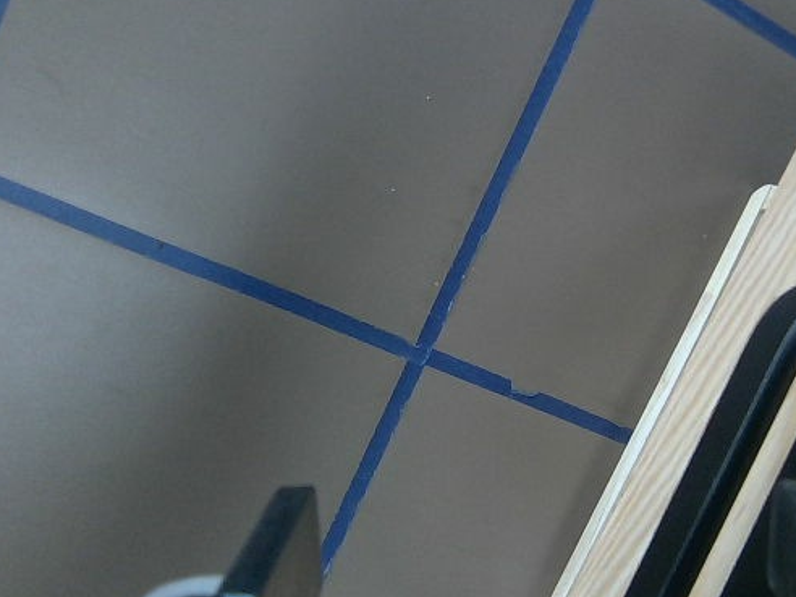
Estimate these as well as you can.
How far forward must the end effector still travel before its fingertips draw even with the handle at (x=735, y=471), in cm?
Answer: 2.0 cm.
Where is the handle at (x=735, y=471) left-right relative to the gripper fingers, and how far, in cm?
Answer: 4.6 cm right.
